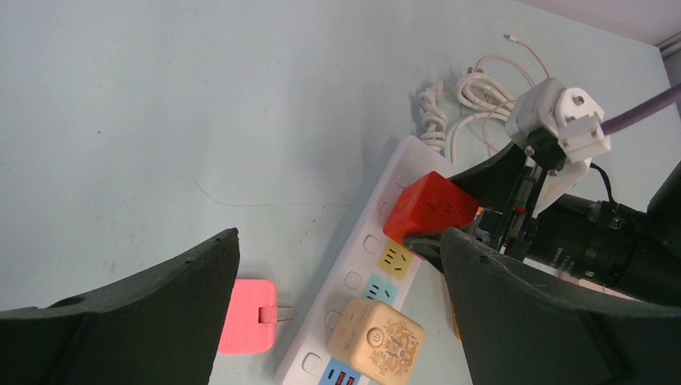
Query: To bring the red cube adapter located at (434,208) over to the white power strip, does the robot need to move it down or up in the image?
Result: down
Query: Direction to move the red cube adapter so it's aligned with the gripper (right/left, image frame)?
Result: left
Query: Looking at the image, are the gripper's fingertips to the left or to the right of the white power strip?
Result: left
